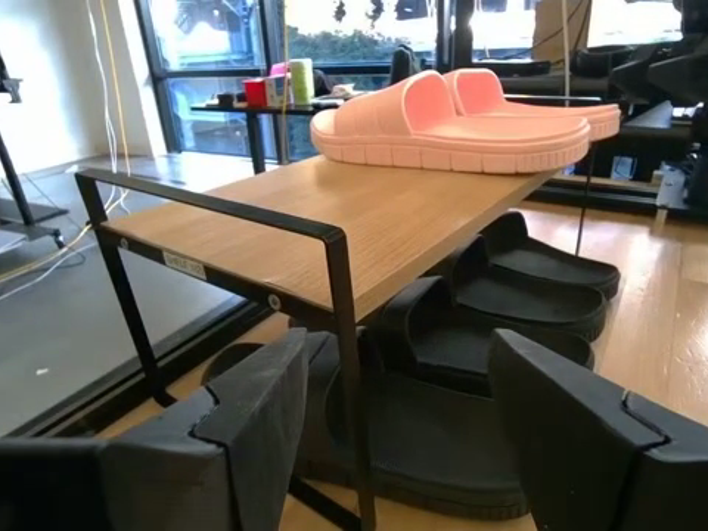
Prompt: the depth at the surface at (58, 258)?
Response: 9.2 feet

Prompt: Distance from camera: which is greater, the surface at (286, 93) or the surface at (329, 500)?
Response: the surface at (286, 93)

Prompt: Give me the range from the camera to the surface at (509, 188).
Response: 1.1 feet

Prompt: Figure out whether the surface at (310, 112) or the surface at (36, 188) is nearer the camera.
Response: the surface at (310, 112)

